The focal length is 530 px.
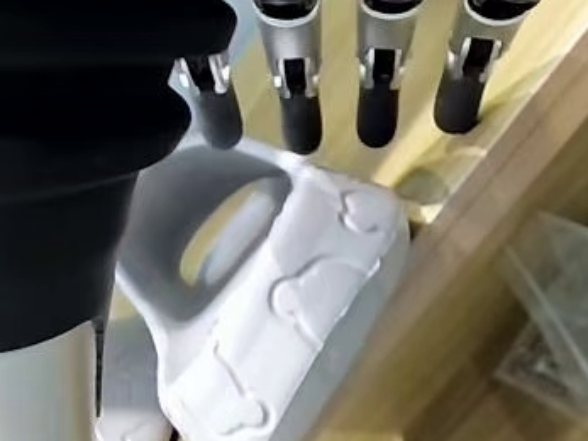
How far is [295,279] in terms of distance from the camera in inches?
5.02

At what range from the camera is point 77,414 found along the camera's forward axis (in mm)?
84

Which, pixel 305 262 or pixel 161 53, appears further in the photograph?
pixel 305 262

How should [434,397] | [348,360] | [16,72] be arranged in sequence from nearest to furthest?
[16,72]
[348,360]
[434,397]

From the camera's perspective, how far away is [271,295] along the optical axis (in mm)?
127

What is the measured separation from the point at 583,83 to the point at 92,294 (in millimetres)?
122

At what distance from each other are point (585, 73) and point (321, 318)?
0.292 feet

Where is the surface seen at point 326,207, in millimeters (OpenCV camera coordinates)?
(8, -3, 132)

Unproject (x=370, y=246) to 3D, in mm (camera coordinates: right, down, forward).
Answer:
(18, 6, 127)

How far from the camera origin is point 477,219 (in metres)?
0.14

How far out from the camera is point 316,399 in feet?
0.41

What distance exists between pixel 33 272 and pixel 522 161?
11.5 centimetres

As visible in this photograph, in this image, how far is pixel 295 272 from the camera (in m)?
0.13

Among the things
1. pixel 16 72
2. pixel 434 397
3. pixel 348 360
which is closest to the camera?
pixel 16 72

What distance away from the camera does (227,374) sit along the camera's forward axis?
5.06 inches

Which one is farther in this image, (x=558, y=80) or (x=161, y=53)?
(x=558, y=80)

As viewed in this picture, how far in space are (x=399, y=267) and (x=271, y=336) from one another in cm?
3.5

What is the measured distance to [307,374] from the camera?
0.401 ft

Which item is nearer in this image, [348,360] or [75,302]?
[75,302]

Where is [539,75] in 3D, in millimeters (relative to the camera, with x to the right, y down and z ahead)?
(62, -37, 132)

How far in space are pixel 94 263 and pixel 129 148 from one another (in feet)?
0.06

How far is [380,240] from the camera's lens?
0.13m
